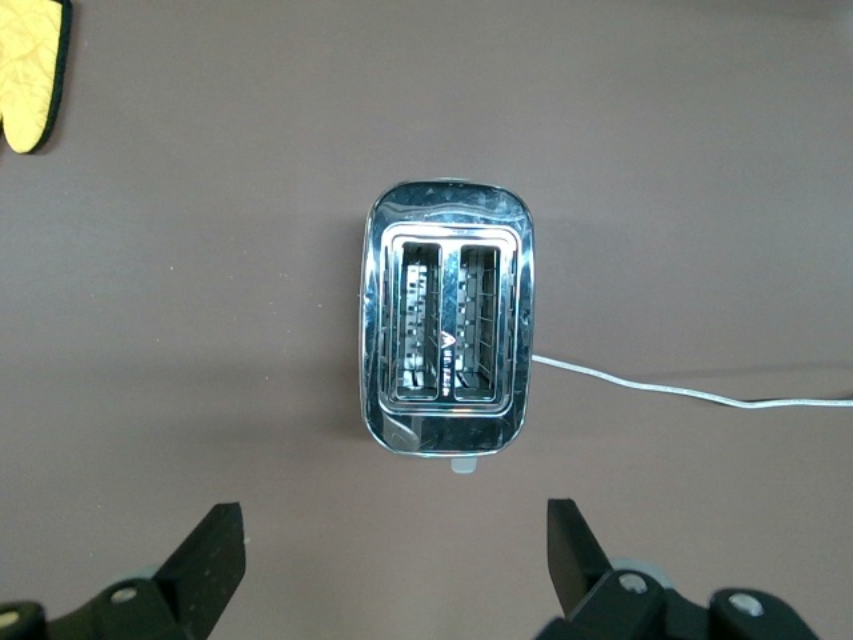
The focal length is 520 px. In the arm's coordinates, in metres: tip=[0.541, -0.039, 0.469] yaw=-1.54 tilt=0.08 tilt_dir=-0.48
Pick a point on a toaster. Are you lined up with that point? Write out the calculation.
Toaster: at (447, 322)
Spot straight below the gripper: (402, 372)
Error right in the picture ≈ 0.039 m
Error up in the picture ≈ 0.045 m
Picture right, in the arm's axes = (cos(yaw), sin(yaw)) = (cos(-1.54), sin(-1.54)) = (0.031, -1.000)
Picture up, in the arm's axes = (-sin(yaw), cos(yaw)) = (1.000, 0.031)
Move = error right × picture right + error up × picture up = 0.039 × (0.031, -1.000) + 0.045 × (1.000, 0.031) = (0.046, -0.038) m
Target = tip + move = (0.541, -0.039) + (0.046, -0.038) = (0.587, -0.077) m
Distance to move = √(0.046² + (-0.038)²) = 0.060 m
Lined up (within 0.02 m)? 0.060 ≥ 0.02, so no
